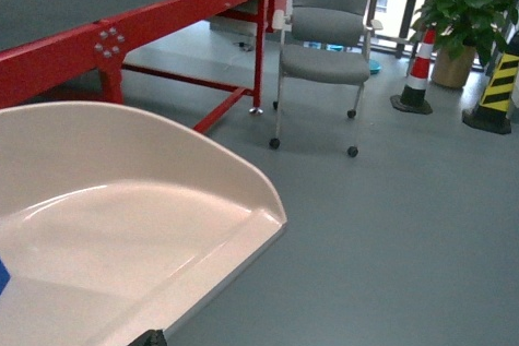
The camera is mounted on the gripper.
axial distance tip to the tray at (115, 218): 18 centimeters
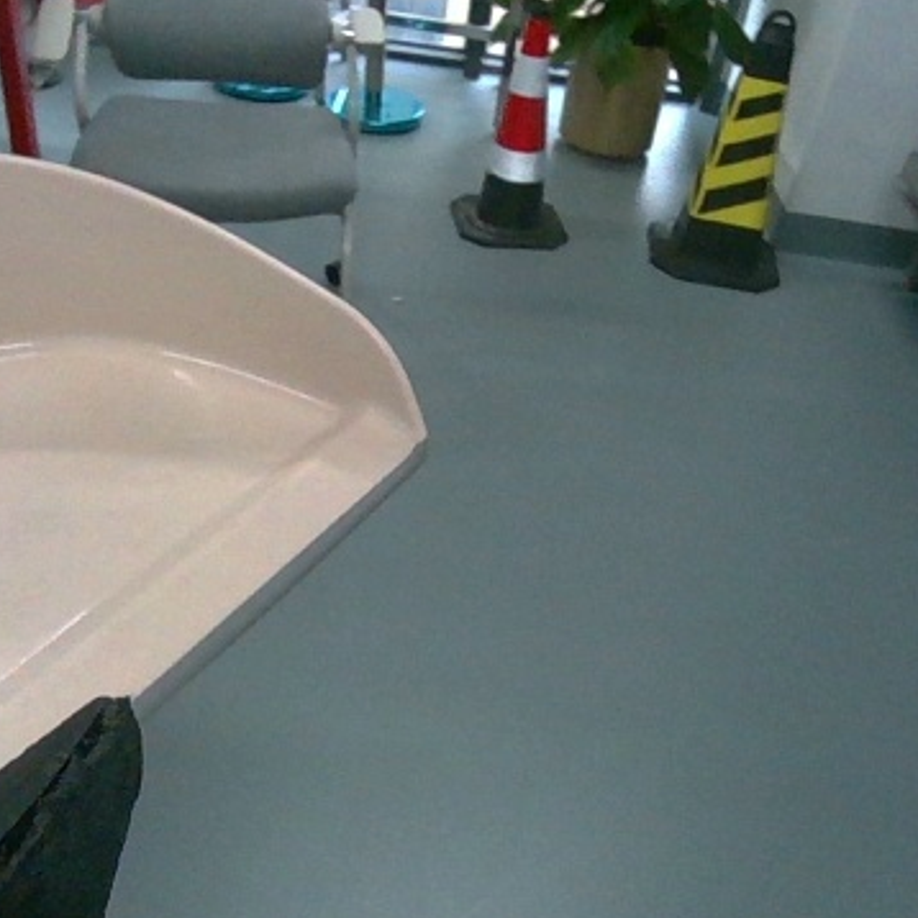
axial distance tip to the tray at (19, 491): 15 centimeters
